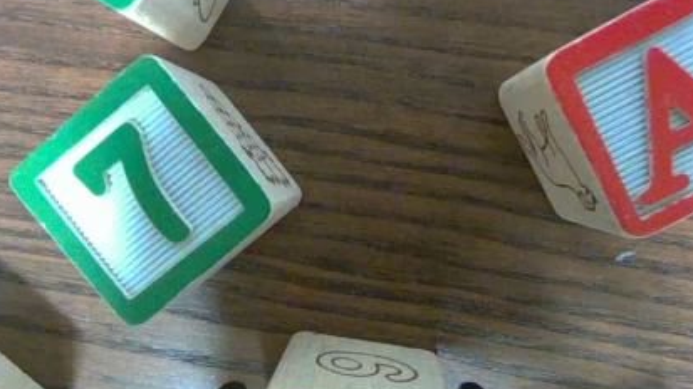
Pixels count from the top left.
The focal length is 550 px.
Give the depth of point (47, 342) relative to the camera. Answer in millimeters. 114 mm
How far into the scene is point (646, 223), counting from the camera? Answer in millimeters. 76 mm
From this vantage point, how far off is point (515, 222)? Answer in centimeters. 10.7 cm
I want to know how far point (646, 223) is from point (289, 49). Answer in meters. 0.069 m
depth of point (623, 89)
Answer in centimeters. 7.5 cm
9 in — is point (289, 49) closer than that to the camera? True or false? true
